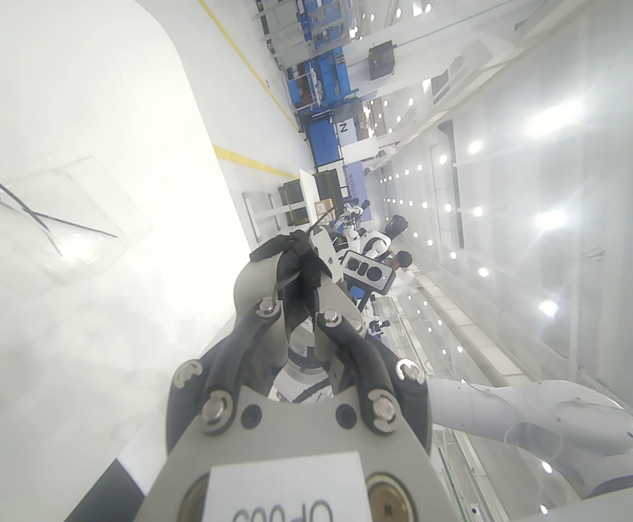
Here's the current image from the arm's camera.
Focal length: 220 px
Operator: The point at (x=564, y=301) — depth in m?
Robot: 3.59
Operator: Please determine whether the point at (x=445, y=282) is closer to the camera than the point at (x=432, y=342). True or false?
Robot: false
Operator: Depth to the point at (x=71, y=90), please. (Unit: m)
Robot: 0.26
Operator: Depth-wise, which is further back, the point at (x=557, y=279) or the point at (x=158, y=140)?
Robot: point at (x=557, y=279)
Operator: Depth estimate for the point at (x=271, y=363), please. (Unit: m)
Robot: 0.09
Operator: Could you tell me how far apart the point at (x=158, y=140) and the point at (x=71, y=90) really are in m?
Robot: 0.12
